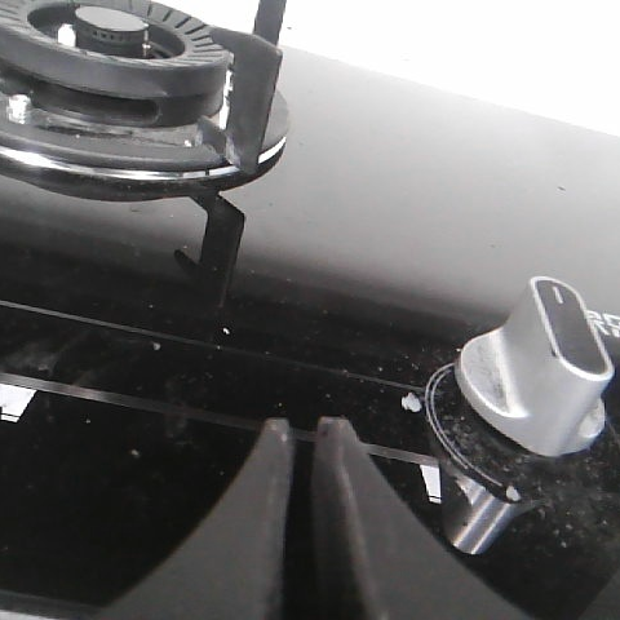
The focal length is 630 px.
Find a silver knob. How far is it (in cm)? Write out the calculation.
Location: (535, 375)
Endpoints: (495, 427), (593, 329)
Size in the image = sqrt((593 - 495)**2 + (427 - 329)**2) = 139 px
Physical size ~ 3.6 cm
Distance from the camera = focal length * physical size / size in the image = 630 * 3.6 / 139 = 16.3 cm
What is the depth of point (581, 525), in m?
0.167
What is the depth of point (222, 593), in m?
0.061
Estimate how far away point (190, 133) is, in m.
0.278
